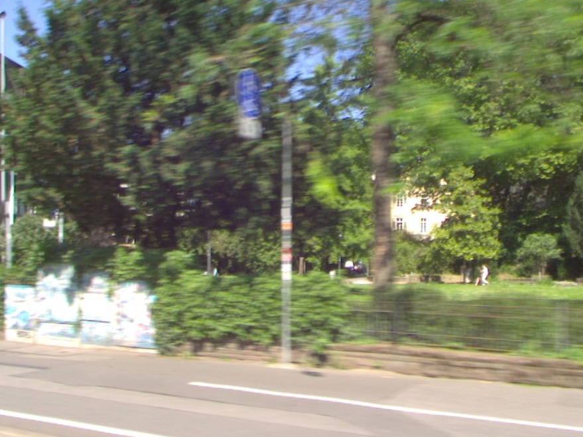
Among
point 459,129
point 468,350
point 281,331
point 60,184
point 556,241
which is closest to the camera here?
point 459,129

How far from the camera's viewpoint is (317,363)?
30.3 feet

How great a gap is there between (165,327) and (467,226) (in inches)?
2021

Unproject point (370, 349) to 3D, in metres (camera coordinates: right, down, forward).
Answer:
(1.07, 1.72, 8.87)

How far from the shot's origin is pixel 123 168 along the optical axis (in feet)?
30.7

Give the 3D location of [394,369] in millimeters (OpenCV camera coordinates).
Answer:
(1371, 1934, 8675)

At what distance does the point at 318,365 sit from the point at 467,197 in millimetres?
52914

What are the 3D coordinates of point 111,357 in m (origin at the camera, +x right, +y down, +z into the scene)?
(-2.82, 2.10, 9.94)

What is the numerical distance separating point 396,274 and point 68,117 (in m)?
5.36

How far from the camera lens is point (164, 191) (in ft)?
33.1

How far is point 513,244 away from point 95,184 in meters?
66.7

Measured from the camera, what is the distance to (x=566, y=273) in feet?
216

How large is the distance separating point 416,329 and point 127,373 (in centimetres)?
394

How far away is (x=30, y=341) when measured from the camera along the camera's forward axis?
1197 cm

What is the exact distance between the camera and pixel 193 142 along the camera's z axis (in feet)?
31.7

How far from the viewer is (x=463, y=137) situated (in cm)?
772

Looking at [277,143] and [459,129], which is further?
[277,143]

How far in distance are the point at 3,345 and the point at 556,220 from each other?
68.9 m

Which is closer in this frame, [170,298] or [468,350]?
[468,350]

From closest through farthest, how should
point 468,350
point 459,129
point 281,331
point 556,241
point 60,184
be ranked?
point 459,129 < point 468,350 < point 281,331 < point 60,184 < point 556,241

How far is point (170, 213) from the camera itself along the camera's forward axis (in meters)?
12.1

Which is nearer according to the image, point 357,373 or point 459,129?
point 459,129

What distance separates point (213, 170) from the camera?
9767 mm
